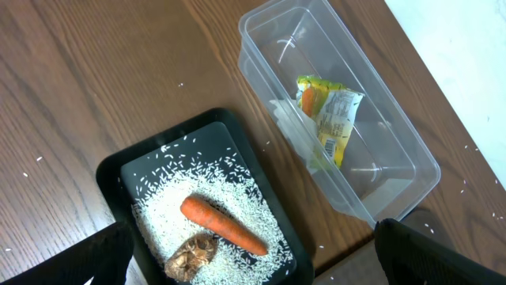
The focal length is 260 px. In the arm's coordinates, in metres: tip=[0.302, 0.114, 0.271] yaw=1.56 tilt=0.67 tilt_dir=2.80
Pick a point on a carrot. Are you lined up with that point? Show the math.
Carrot: pixel (198, 210)
Where the gripper would land if lowered straight down: (205, 199)
Error right in the image ≈ -0.010 m
Error up in the image ≈ -0.013 m
Image right, in the arm's axes = (cos(yaw), sin(yaw)) = (cos(1.56), sin(1.56)) = (0.011, 1.000)
Image up, in the arm's axes = (-sin(yaw), cos(yaw)) = (-1.000, 0.011)
Move = error right · image right + error up · image up = -0.010 · (0.011, 1.000) + (-0.013) · (-1.000, 0.011) = (0.013, -0.010) m
Target = tip + move = (0.302, 0.114) + (0.013, -0.010) = (0.315, 0.104) m
Distance to move = √(0.013² + (-0.010)²) = 0.016 m
Lined up (within 0.02 m)? 0.016 < 0.02, so yes
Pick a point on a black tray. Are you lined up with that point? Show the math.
Black tray: pixel (118, 196)
Where the gripper would land if lowered straight down: (205, 199)
Error right in the image ≈ -0.112 m
Error up in the image ≈ 0.003 m
Image right, in the arm's axes = (cos(yaw), sin(yaw)) = (cos(1.56), sin(1.56)) = (0.011, 1.000)
Image up, in the arm's axes = (-sin(yaw), cos(yaw)) = (-1.000, 0.011)
Move = error right · image right + error up · image up = -0.112 · (0.011, 1.000) + 0.003 · (-1.000, 0.011) = (-0.004, -0.112) m
Target = tip + move = (0.302, 0.114) + (-0.004, -0.112) = (0.298, 0.002) m
Distance to move = √((-0.004)² + (-0.112)²) = 0.112 m
Lined up (within 0.02 m)? 0.112 ≥ 0.02, so no
